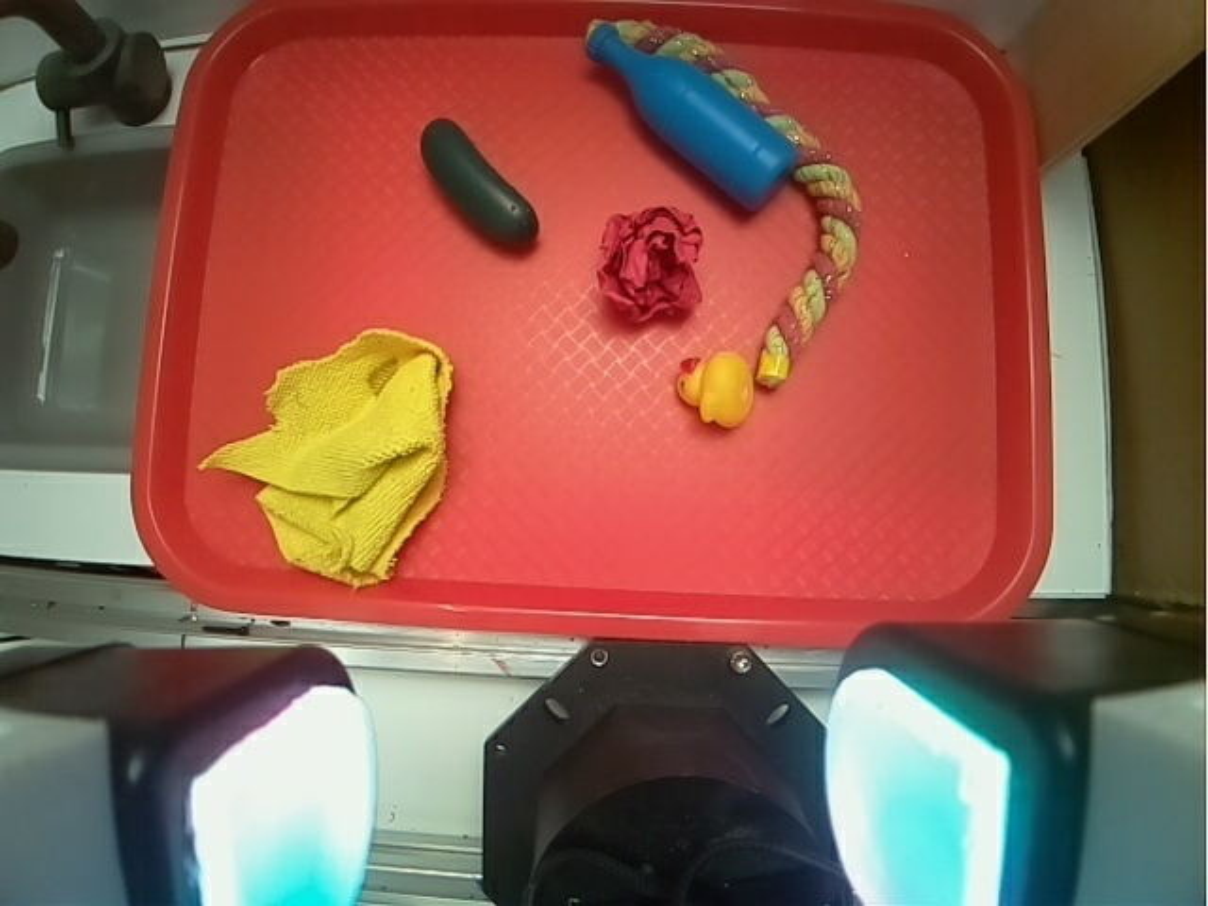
1. If you moved each item into the custom-cut foam slot meant for the other, which would refuse to go in, the crumpled yellow cloth at (350,453) or the dark red ruffled ball?
the crumpled yellow cloth
2. Which is nearer to bumping into the top border of the picture: the blue bottle at (699,112) or the yellow duck?
the blue bottle
